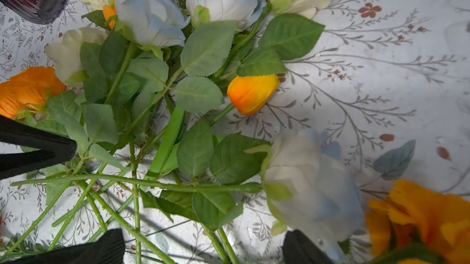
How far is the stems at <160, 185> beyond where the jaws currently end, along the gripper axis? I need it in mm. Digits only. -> 83
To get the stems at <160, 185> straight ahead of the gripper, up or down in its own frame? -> down
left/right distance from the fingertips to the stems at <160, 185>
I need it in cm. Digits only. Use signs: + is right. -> -4.1
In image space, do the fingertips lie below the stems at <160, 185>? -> yes
